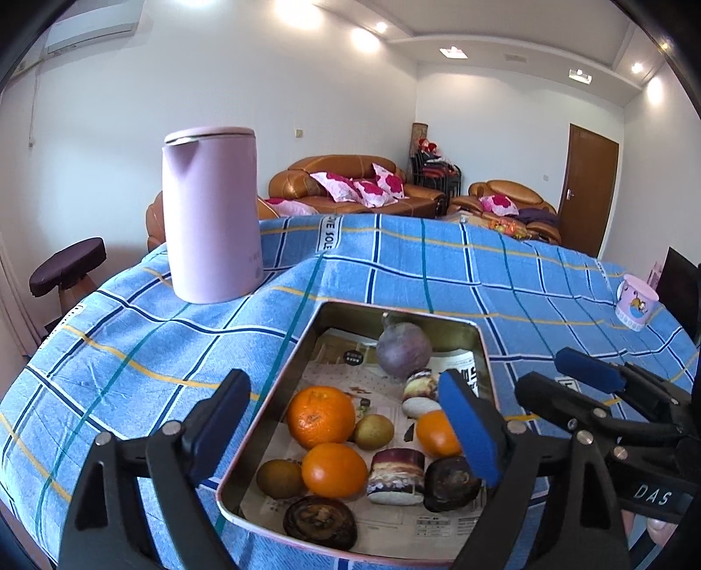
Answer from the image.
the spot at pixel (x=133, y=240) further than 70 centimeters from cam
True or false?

True

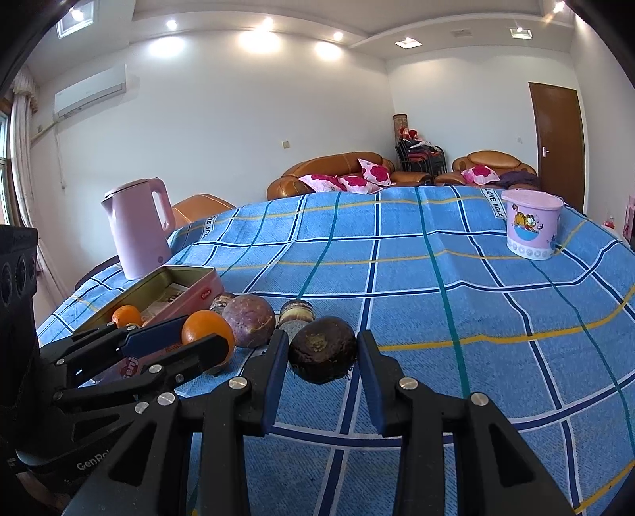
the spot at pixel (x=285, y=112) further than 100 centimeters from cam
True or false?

True

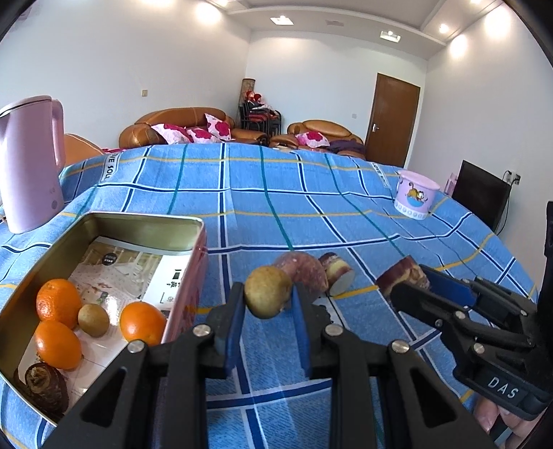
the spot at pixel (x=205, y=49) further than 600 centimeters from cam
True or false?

False

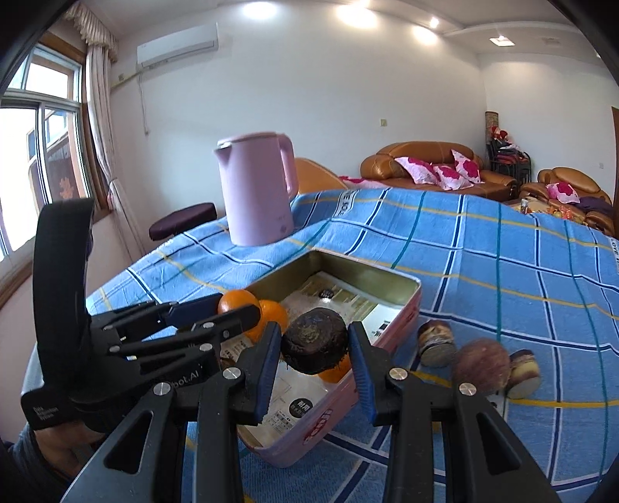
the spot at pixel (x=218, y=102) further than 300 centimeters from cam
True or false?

False

